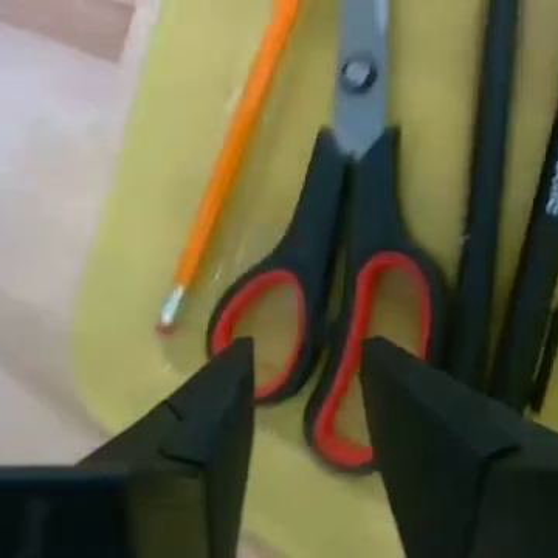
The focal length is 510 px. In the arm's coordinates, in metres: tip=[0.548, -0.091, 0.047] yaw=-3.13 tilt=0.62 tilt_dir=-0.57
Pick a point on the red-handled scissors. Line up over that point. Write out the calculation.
Red-handled scissors: at (343, 295)
Spot straight below the gripper: (385, 338)
Offset right in the image ≈ -0.011 m
Offset up in the image ≈ 0.013 m
Image right, in the arm's axes = (cos(yaw), sin(yaw)) = (cos(-3.13), sin(-3.13)) = (-1.000, -0.012)
Image up, in the arm's axes = (-sin(yaw), cos(yaw)) = (0.012, -1.000)
Move = offset right * image right + offset up * image up = -0.011 * (-1.000, -0.012) + 0.013 * (0.012, -1.000) = (0.011, -0.013) m
Goal = tip + move = (0.548, -0.091) + (0.011, -0.013) = (0.559, -0.104) m
Length of the move = sqrt(0.011^2 + (-0.013)^2) = 0.017 m
Lined up already (within 0.02 m)? 0.017 < 0.02, so yes
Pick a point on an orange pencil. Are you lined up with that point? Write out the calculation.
Orange pencil: at (234, 155)
Spot straight below the gripper: (385, 338)
Offset right in the image ≈ -0.051 m
Offset up in the image ≈ 0.058 m
Image right, in the arm's axes = (cos(yaw), sin(yaw)) = (cos(-3.13), sin(-3.13)) = (-1.000, -0.012)
Image up, in the arm's axes = (-sin(yaw), cos(yaw)) = (0.012, -1.000)
Move = offset right * image right + offset up * image up = -0.051 * (-1.000, -0.012) + 0.058 * (0.012, -1.000) = (0.052, -0.057) m
Goal = tip + move = (0.548, -0.091) + (0.052, -0.057) = (0.600, -0.148) m
Length of the move = sqrt(0.052^2 + (-0.057)^2) = 0.077 m
Lined up (within 0.02 m)? 0.077 >= 0.02, so no
